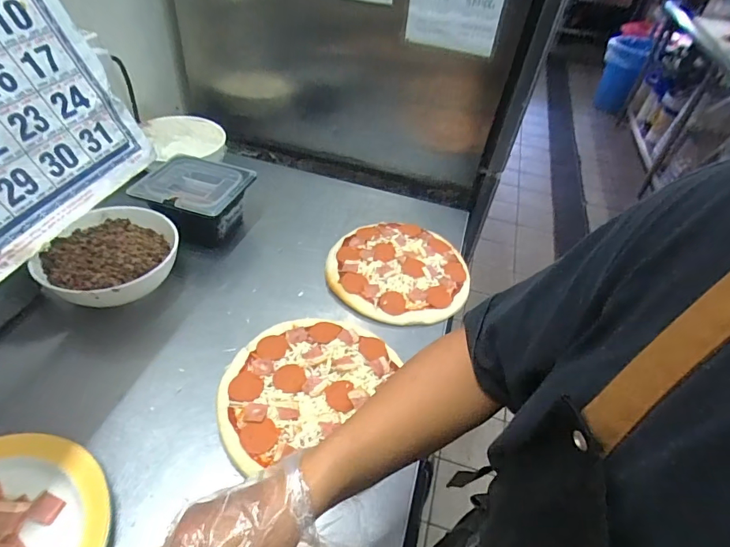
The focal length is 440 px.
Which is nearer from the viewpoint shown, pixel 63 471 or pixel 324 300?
pixel 63 471

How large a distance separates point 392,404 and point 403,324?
0.35 metres

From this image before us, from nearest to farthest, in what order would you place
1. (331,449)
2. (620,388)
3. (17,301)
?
(620,388)
(331,449)
(17,301)

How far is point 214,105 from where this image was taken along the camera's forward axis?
1.05m

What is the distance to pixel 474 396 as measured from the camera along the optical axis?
0.39 m

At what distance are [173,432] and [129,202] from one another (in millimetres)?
407

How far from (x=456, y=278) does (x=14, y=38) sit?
2.191 ft

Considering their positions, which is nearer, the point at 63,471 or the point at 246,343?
the point at 63,471

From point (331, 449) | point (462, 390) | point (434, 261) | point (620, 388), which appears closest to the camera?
point (620, 388)

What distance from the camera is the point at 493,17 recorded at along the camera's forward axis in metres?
0.84

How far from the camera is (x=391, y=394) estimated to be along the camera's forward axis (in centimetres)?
38.7

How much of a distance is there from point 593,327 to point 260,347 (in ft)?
1.57

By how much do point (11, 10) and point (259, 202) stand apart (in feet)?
1.80

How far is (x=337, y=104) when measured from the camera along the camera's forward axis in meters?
1.10

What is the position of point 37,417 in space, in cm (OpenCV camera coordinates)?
(-49.5, 21.8, 66.1)

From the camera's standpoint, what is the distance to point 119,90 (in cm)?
85.8

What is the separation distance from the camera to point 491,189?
1046 mm

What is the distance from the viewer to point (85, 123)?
1.505ft

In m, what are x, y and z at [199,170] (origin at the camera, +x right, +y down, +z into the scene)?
(-0.317, -0.197, 0.835)

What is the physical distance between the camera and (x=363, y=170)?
1.08m

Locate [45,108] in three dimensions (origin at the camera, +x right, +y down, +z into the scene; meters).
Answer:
(-0.313, -0.161, 0.427)

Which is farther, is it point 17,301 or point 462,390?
point 17,301

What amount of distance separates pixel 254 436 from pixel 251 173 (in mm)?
492
